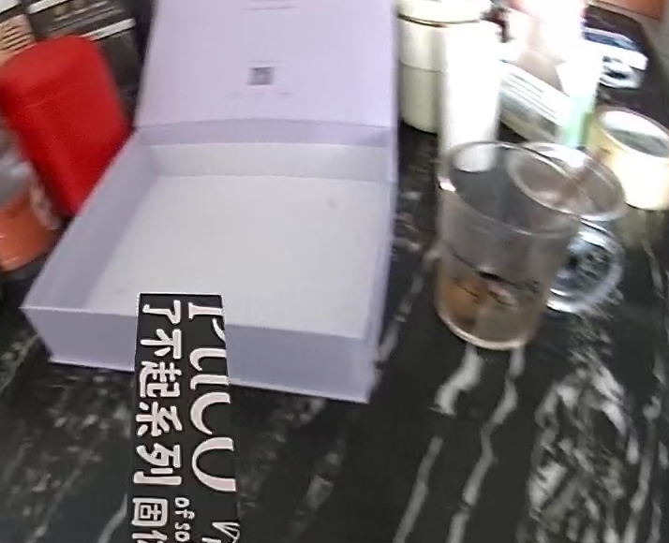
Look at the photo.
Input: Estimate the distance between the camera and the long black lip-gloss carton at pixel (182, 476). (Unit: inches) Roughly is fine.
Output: 5
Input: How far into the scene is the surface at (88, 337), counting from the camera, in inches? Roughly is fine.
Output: 14
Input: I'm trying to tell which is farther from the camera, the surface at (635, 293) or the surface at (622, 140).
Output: surface at (622, 140)
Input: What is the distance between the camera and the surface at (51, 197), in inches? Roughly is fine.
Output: 19
